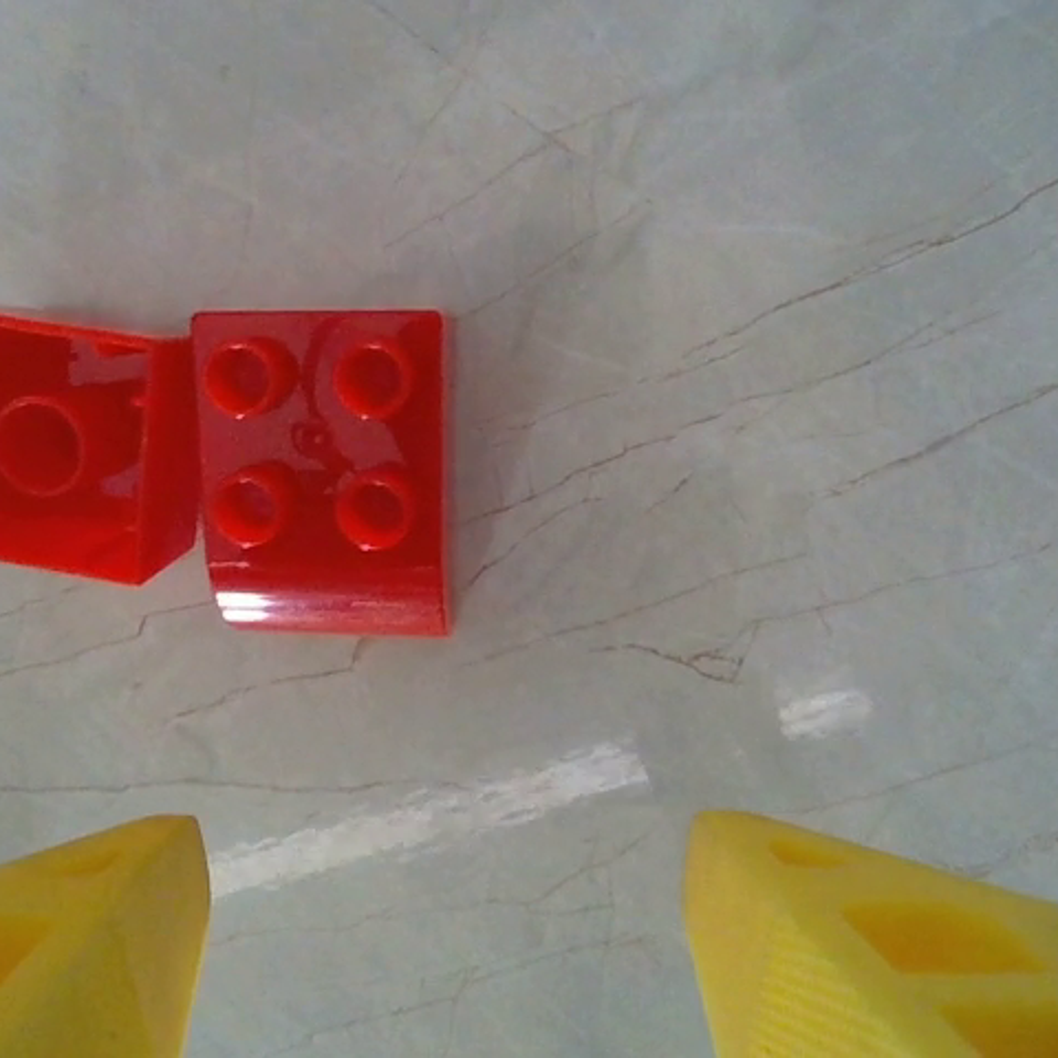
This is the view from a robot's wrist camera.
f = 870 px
In the real world, the longest dimension of the red lego located at x=322, y=435 is about 4.2 centimetres.
Seen from the camera, the red lego located at x=322, y=435 lies at a depth of 10.5 centimetres.
The estimated width of the red lego located at x=322, y=435 is 3.0 centimetres.
